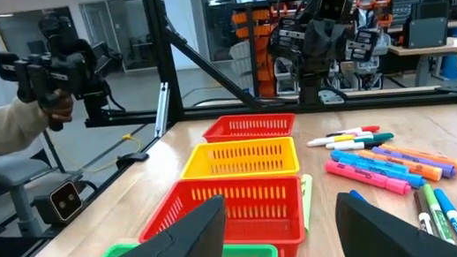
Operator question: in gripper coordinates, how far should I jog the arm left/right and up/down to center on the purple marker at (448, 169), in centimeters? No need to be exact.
Right 26 cm / down 10 cm
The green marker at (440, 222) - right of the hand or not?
Yes
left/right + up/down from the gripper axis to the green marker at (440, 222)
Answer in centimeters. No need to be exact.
Right 19 cm / down 12 cm
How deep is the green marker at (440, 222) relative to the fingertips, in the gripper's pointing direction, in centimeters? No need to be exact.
About 17 cm
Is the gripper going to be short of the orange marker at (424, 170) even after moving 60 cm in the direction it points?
No
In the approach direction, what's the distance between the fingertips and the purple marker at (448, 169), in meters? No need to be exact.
About 0.26 m
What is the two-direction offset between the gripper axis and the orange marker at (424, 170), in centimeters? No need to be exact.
Right 23 cm / down 10 cm
